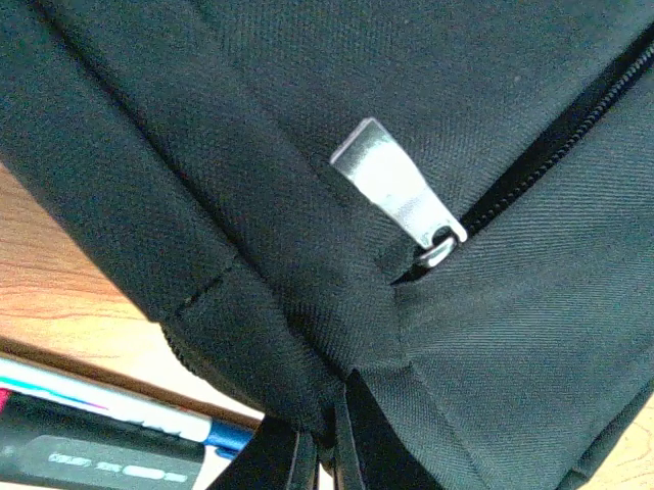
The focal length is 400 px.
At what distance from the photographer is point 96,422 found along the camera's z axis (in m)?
0.142

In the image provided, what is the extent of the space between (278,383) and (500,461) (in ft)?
0.617

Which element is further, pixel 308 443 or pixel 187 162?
pixel 187 162

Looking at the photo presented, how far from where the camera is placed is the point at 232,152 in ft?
0.345

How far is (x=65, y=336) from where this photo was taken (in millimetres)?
146

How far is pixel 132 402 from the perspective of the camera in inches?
5.86

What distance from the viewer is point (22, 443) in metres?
0.129

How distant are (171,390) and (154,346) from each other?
0.020 m

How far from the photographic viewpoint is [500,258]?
0.496ft

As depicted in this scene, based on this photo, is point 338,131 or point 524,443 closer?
point 338,131

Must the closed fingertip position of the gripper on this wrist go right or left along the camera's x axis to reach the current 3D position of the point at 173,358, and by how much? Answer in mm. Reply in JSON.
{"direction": "left", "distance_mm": 61}

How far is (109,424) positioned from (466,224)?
15.0 cm

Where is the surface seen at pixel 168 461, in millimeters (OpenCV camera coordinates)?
(-59, 82, 151)

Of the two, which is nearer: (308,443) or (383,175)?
(308,443)

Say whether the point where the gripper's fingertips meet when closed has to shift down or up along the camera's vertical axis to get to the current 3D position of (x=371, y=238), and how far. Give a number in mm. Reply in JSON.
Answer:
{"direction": "up", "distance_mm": 37}

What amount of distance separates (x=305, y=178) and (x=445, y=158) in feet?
0.165

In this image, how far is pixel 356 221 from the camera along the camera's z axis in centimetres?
12.7

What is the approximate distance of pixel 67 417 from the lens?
137 millimetres

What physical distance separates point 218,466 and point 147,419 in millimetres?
38

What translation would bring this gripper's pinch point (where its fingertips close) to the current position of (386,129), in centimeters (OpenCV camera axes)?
(1.9, -7.1, 3.0)

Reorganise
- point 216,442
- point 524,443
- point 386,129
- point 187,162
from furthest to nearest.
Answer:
point 524,443
point 216,442
point 386,129
point 187,162

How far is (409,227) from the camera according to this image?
0.137 metres

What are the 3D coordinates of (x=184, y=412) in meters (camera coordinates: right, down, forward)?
(-0.055, 0.066, 0.158)

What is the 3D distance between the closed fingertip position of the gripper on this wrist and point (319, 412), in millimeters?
20

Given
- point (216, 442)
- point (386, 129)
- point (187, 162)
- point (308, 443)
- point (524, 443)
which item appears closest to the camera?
point (308, 443)

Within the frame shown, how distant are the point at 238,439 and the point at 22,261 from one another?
10.6 cm

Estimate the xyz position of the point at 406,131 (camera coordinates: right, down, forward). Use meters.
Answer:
(0.027, -0.037, 0.128)
